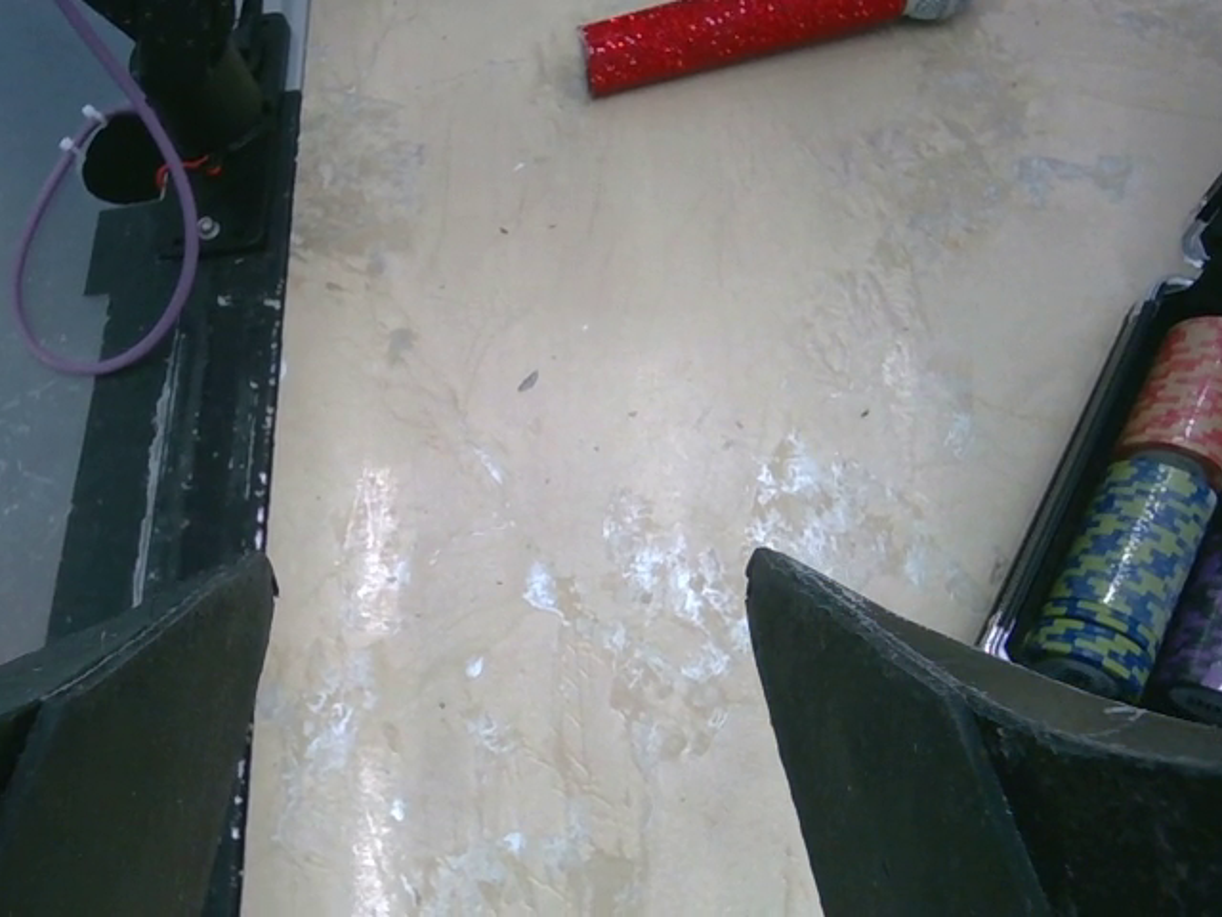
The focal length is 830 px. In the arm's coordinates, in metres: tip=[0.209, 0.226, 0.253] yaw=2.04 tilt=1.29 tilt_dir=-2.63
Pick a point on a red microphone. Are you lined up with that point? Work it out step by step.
Red microphone: at (673, 39)
Where the gripper would land, going straight down: (591, 780)
Error right in the picture ≈ 0.071 m
Error up in the picture ≈ 0.401 m
Picture right, in the arm's axes = (cos(yaw), sin(yaw)) = (cos(2.04), sin(2.04)) = (-0.452, 0.892)
Picture up, in the arm's axes = (-sin(yaw), cos(yaw)) = (-0.892, -0.452)
Move = error right × picture right + error up × picture up = 0.071 × (-0.452, 0.892) + 0.401 × (-0.892, -0.452) = (-0.390, -0.118) m
Goal = tip + move = (0.209, 0.226) + (-0.390, -0.118) = (-0.181, 0.108) m
Distance to move = √((-0.390)² + (-0.118)²) = 0.407 m
Lined up (within 0.02 m)? 0.407 ≥ 0.02, so no
